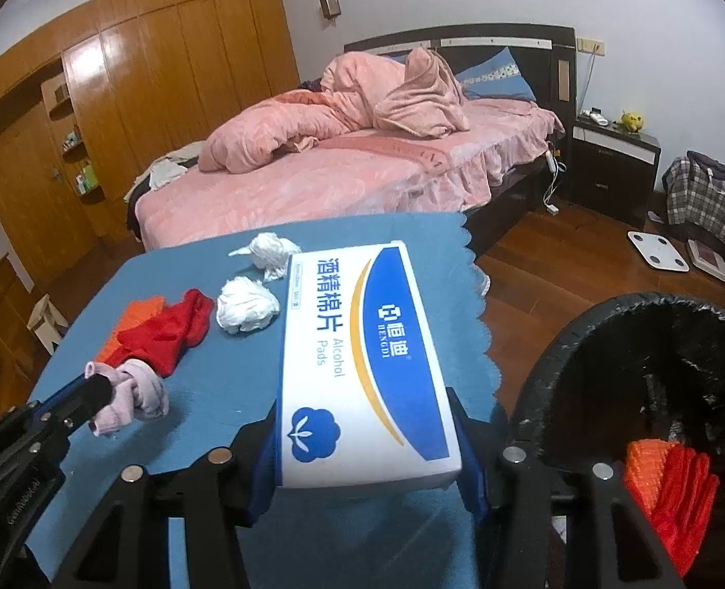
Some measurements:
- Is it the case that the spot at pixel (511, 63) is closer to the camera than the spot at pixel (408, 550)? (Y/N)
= N
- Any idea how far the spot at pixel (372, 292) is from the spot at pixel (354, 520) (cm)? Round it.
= 13
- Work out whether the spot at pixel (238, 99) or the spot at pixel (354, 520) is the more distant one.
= spot at pixel (238, 99)
